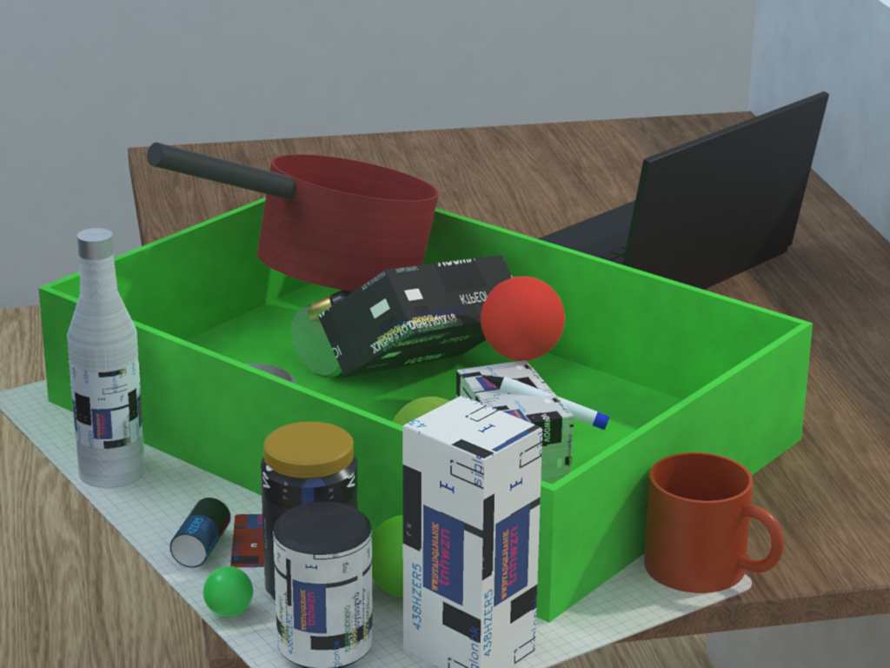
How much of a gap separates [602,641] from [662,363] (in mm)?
437

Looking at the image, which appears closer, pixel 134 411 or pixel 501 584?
pixel 501 584

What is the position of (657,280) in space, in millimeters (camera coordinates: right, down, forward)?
(203, -51, 1876)

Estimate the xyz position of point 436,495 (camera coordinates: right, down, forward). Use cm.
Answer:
(-0.6, 11.8, 143.7)

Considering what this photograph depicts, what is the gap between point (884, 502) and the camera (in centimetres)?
173.6

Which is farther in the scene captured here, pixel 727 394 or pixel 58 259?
pixel 58 259

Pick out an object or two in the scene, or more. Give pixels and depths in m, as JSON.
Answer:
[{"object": "bottle", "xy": [104, 372], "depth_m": 1.696}, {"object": "ball", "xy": [228, 591], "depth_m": 1.537}]

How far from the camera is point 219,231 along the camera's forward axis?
201.0 centimetres

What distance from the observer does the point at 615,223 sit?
2.296 meters

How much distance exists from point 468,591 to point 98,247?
461mm

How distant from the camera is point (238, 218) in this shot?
2.028 metres

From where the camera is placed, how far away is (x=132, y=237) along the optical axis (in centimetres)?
427.6

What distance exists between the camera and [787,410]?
70.75 inches

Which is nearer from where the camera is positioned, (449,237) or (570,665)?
(449,237)

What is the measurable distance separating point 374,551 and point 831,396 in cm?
57.7

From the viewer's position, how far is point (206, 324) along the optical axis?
2034 millimetres

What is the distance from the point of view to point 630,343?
192.2cm

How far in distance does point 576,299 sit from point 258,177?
0.341m
